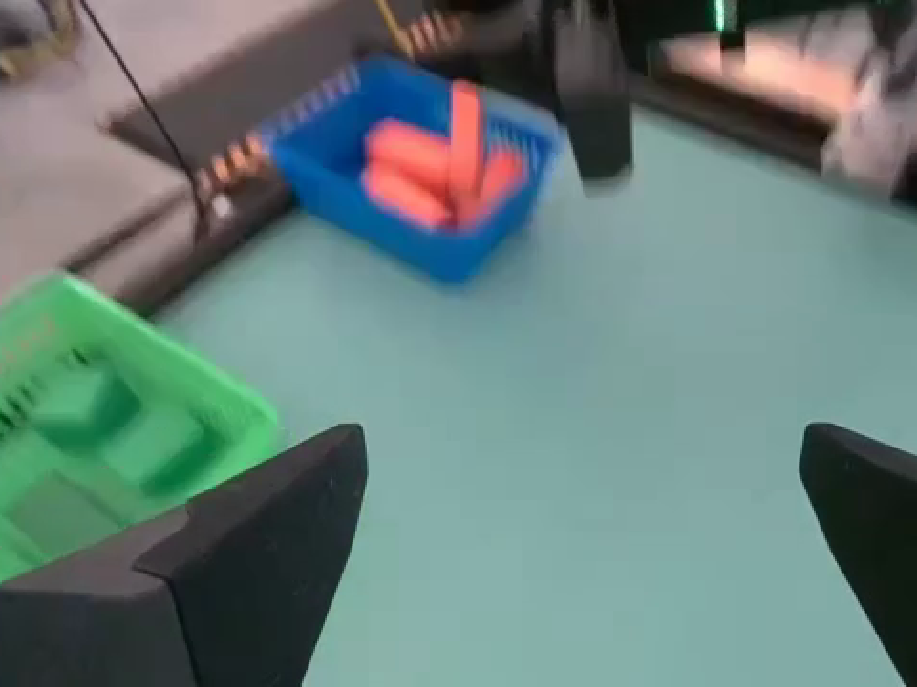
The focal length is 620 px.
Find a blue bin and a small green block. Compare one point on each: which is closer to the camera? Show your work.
Blue bin: at (383, 88), depth ≈ 43.0 cm
Small green block: at (86, 407), depth ≈ 29.4 cm
Compare the depths: 29.4 < 43.0
Answer: small green block
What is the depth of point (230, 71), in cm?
208.4
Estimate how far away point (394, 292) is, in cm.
38.3
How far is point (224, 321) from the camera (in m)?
0.364
